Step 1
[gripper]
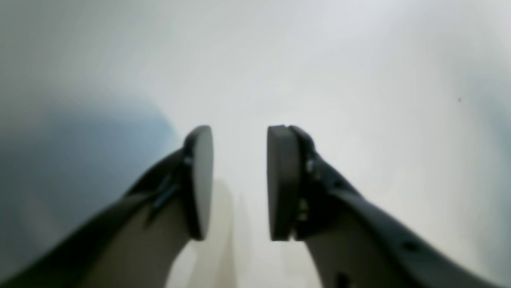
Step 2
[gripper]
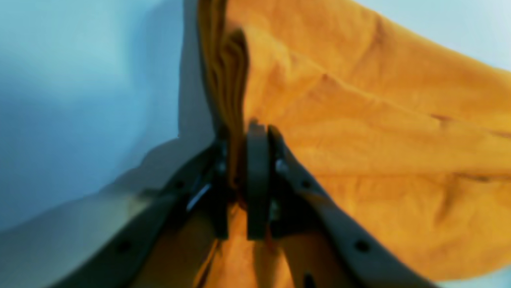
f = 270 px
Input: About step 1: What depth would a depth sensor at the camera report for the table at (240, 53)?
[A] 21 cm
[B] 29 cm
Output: [A]
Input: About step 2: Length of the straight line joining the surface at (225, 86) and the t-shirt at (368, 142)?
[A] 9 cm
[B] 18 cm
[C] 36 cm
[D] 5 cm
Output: [A]
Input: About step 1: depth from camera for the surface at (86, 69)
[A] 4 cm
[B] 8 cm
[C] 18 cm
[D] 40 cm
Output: [C]
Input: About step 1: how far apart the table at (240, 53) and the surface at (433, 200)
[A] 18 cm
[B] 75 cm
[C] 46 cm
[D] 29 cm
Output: [A]
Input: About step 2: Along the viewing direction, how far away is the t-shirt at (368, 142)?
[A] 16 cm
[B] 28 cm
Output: [A]
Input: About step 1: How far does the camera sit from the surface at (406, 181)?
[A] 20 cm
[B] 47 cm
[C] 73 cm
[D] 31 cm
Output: [A]
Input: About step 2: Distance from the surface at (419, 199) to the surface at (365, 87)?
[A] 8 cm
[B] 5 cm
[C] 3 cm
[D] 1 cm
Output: [A]
